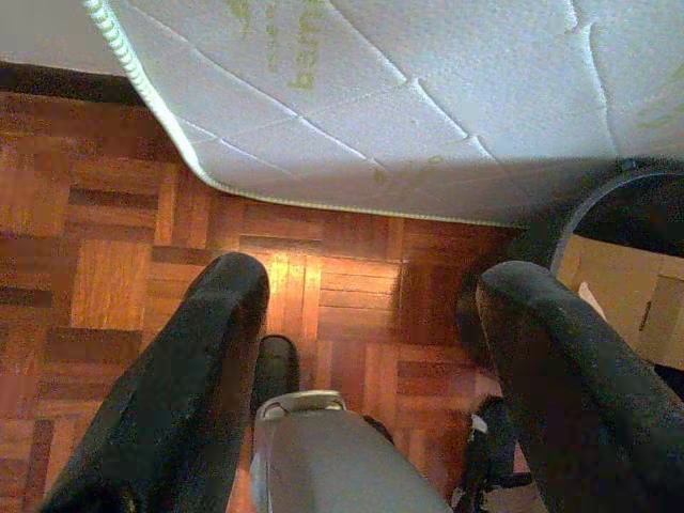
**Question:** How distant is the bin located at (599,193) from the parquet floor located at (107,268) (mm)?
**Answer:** around 614 millimeters

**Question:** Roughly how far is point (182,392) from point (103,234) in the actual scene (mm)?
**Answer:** around 636 millimeters

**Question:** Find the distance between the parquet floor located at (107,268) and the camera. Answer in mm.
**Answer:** around 607 millimeters

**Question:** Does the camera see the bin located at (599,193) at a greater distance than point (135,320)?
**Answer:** no

